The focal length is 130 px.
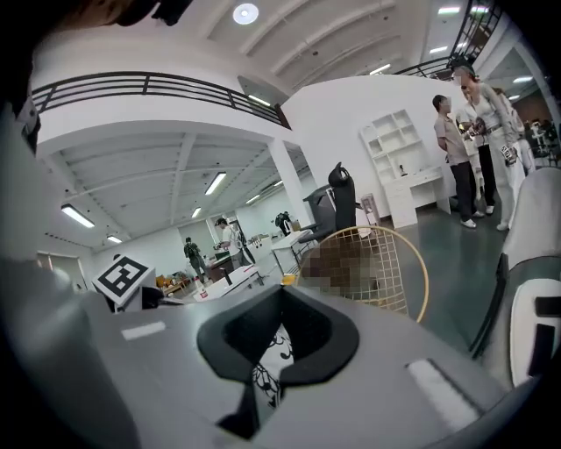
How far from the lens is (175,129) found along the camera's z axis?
1127 mm

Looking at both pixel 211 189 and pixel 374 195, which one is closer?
pixel 374 195

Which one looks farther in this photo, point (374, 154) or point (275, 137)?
point (275, 137)

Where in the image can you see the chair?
(343, 195)

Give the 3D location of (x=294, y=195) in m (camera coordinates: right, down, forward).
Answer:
(0.192, -0.470, 2.377)

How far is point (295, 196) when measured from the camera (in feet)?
7.729

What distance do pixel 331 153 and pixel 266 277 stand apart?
3070 millimetres

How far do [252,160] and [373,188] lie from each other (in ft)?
9.850

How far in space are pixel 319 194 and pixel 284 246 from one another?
2.895 feet

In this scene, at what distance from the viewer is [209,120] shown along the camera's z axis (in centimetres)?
133.6

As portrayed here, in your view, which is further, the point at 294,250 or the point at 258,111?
the point at 258,111

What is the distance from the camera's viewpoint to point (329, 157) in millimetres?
2615

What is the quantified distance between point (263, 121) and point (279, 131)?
419 mm

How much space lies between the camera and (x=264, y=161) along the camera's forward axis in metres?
3.308

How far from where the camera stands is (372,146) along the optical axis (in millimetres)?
1947

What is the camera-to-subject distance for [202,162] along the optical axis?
2.470m

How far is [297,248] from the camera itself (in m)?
2.018

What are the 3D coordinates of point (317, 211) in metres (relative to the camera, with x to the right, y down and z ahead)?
(0.456, -0.134, 1.730)
